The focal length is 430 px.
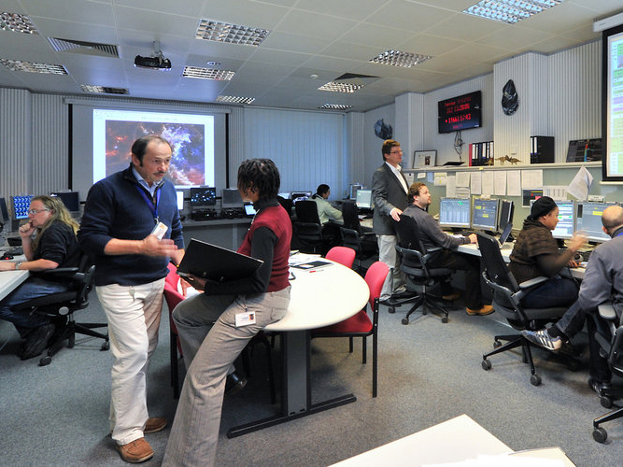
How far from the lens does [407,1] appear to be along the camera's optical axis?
331cm

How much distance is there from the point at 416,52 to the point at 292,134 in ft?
13.2

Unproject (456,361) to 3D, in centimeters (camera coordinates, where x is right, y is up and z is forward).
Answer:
(104, -92, 296)

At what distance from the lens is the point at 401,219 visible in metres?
3.90

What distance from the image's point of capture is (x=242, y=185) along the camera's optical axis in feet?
6.16

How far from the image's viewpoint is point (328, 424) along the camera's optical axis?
224 centimetres

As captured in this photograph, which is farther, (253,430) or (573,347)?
(573,347)

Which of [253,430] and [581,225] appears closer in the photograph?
[253,430]

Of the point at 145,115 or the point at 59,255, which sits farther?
the point at 145,115

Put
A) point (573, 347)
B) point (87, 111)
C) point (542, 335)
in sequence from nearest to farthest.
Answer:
point (542, 335) < point (573, 347) < point (87, 111)

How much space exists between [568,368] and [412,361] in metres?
1.06

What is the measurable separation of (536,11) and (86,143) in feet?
22.1

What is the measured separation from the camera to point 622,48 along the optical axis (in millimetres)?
3242

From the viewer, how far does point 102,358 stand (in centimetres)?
326

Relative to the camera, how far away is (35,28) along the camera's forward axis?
13.7ft

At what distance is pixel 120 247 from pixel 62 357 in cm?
191

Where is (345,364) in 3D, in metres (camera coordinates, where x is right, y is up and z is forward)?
(0.24, -0.92, 2.98)

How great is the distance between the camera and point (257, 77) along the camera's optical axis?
5854 mm

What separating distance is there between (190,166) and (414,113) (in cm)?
399

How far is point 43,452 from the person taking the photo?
212cm

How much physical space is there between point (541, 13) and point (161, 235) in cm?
350

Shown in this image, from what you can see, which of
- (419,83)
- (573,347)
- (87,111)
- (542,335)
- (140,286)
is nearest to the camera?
(140,286)

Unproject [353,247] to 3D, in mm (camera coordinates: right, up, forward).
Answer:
(588, -198, 5830)
